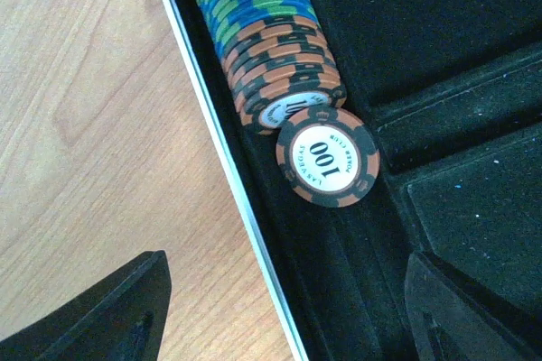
(1) Of the chip seen at 328,153 and the case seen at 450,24, which is nearer to your fingertips?
A) the case
B) the chip
Solution: B
